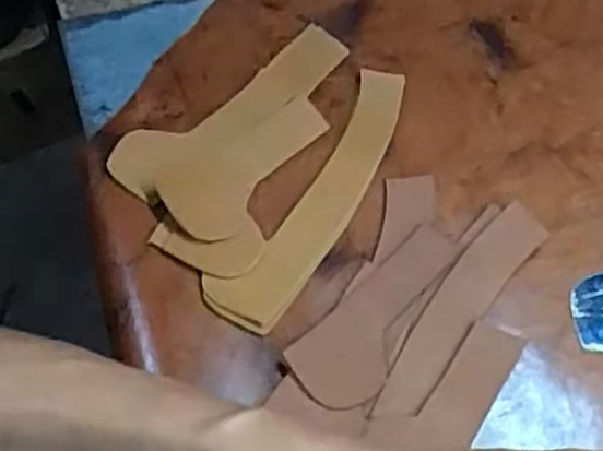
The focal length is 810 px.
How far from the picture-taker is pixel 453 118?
0.58 meters

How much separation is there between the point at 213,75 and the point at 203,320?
19.9 centimetres

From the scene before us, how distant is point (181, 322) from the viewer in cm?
51.1

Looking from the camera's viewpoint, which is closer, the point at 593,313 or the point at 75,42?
the point at 593,313

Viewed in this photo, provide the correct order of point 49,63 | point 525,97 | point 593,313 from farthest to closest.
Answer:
point 49,63
point 525,97
point 593,313

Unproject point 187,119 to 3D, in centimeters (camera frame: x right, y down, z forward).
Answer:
(-8.2, -7.6, 58.5)

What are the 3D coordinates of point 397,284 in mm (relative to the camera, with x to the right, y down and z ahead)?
(61, 38, 516)

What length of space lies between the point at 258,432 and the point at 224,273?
249 millimetres

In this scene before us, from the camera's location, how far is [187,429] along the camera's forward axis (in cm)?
28.5

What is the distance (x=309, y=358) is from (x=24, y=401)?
0.23 meters

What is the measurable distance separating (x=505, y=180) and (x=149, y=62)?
28.1 cm

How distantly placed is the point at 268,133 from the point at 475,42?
17.7 cm

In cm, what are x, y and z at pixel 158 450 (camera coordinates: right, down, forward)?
(-5.0, 7.9, 28.5)

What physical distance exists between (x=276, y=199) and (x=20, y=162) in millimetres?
1176

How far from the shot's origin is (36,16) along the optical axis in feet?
4.88

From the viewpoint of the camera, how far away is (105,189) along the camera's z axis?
56.5 centimetres

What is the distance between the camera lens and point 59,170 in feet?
5.33

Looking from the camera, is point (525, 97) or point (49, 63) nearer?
point (525, 97)

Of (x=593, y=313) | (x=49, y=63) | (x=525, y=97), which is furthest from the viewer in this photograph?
(x=49, y=63)

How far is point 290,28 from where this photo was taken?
0.63m

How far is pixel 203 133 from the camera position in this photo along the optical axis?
0.57m

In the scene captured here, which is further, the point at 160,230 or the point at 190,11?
the point at 190,11

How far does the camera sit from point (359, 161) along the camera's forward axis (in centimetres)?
56.5
